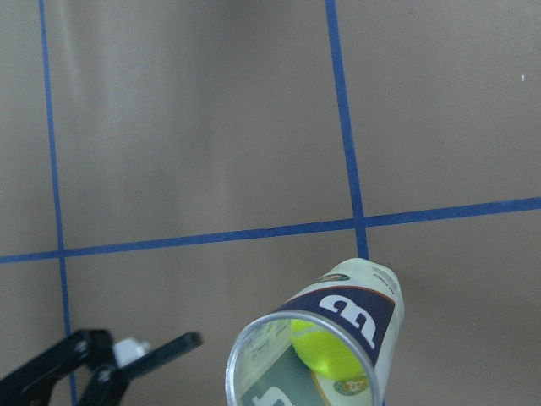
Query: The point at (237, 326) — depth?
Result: 0.428 metres.
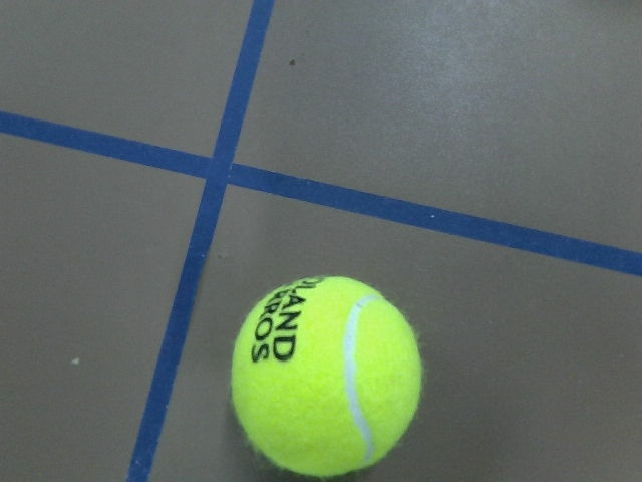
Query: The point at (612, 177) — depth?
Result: 0.204 metres.
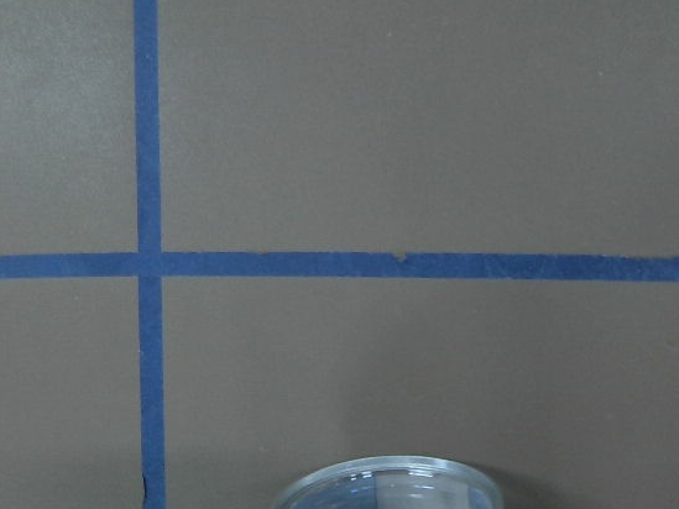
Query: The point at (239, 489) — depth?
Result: 0.235 metres.
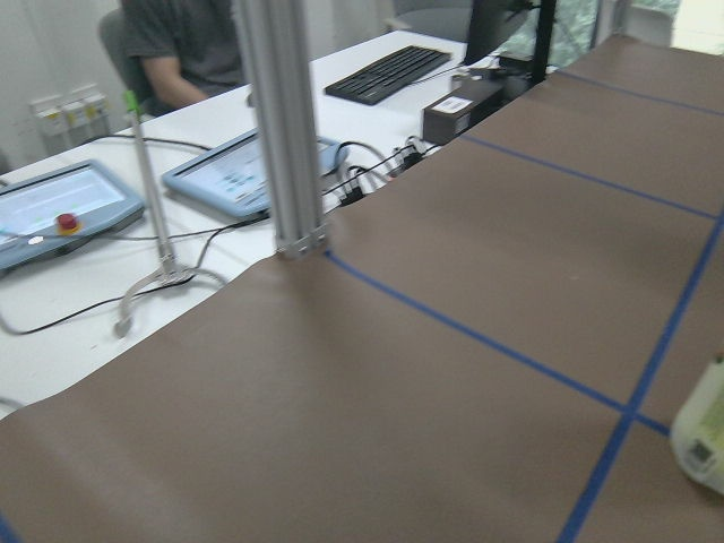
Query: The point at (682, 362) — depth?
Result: 0.498 metres.
